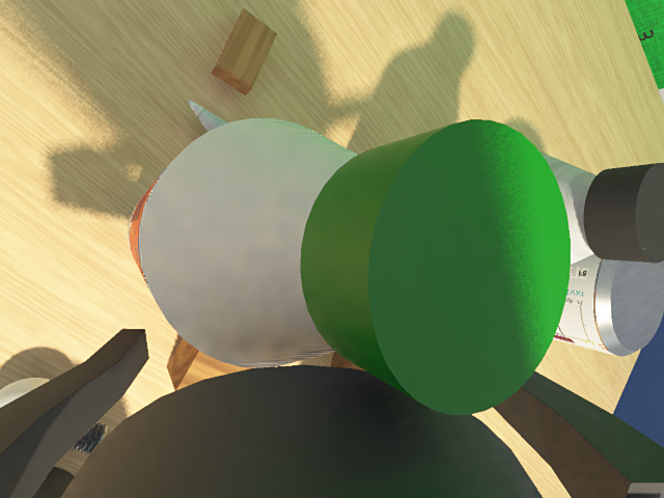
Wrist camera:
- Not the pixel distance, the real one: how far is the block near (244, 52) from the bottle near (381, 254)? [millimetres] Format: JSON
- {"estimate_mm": 199}
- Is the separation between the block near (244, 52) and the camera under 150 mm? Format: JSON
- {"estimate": false}
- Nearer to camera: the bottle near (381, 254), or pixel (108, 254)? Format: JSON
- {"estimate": "bottle near (381, 254)"}
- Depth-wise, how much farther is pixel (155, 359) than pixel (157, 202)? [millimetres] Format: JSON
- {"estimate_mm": 120}
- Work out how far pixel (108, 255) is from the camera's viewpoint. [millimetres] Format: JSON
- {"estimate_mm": 177}
